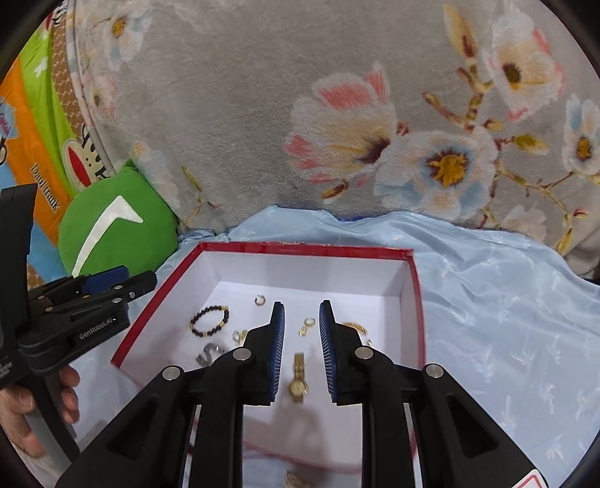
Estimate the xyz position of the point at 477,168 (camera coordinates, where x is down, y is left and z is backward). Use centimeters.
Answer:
(-13.1, -27.5, -26.9)

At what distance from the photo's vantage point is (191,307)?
0.341 metres

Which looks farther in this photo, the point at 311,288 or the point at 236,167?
the point at 236,167

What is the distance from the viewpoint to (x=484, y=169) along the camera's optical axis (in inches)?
10.46

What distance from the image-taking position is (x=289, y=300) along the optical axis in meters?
0.352

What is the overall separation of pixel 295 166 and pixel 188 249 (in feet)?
0.989

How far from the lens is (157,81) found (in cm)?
26.6

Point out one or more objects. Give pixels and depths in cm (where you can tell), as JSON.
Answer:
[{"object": "grey floral blanket", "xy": [337, 112], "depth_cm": 27.8}, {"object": "light blue sheet", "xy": [506, 319]}, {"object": "green round cushion", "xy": [120, 225], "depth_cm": 41.6}, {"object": "silver chain bracelet", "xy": [208, 353]}, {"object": "gold watch", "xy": [297, 377], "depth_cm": 24.6}]

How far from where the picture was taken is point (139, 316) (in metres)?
0.244

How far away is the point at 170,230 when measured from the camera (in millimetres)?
505

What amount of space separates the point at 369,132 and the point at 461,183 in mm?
173

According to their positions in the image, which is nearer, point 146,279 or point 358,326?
point 146,279

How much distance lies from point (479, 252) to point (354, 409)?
0.299 metres

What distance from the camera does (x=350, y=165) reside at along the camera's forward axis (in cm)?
34.1

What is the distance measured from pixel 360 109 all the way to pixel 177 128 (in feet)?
1.055

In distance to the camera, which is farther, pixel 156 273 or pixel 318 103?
pixel 156 273

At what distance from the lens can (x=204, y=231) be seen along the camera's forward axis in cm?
54.3

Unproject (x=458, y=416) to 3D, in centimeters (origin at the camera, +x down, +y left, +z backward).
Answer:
(5.1, -4.9, -4.6)
